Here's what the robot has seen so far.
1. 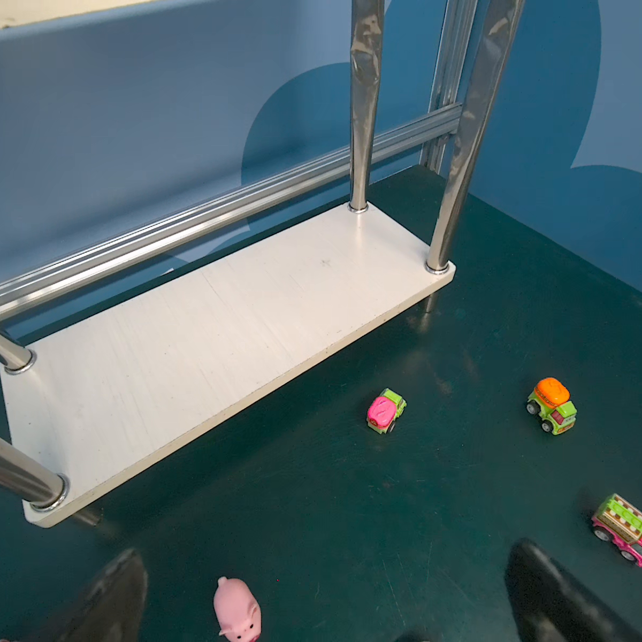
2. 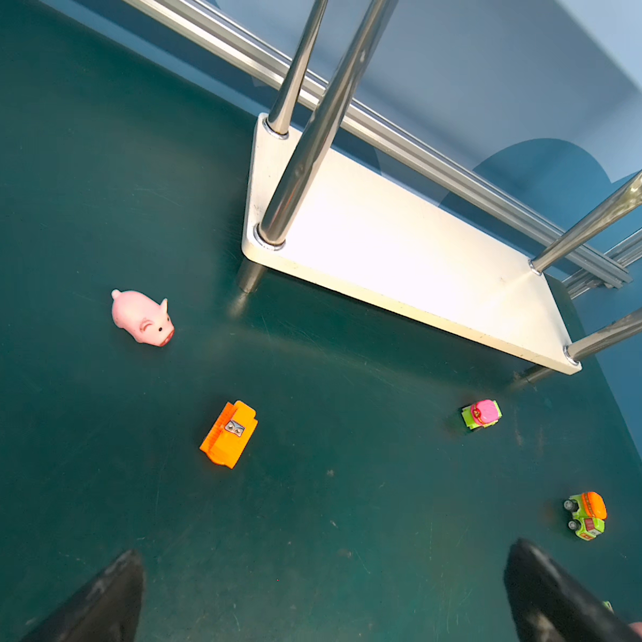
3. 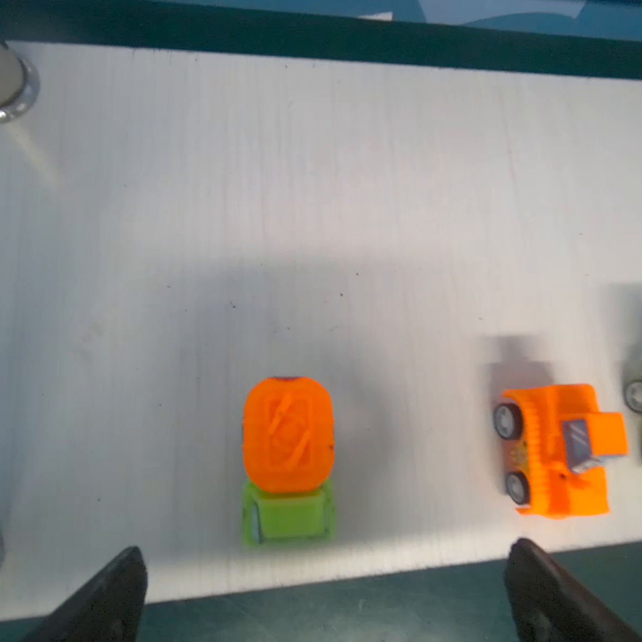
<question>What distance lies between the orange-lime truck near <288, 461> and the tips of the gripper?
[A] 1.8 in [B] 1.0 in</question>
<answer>B</answer>
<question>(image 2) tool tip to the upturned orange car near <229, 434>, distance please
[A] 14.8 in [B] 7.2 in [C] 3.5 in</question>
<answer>B</answer>
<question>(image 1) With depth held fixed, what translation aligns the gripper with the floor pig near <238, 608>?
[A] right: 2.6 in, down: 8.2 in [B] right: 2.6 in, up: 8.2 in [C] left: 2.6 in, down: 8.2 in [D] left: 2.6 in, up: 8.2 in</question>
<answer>C</answer>
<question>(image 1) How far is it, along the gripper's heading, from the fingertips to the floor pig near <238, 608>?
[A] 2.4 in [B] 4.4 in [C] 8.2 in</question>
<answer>B</answer>
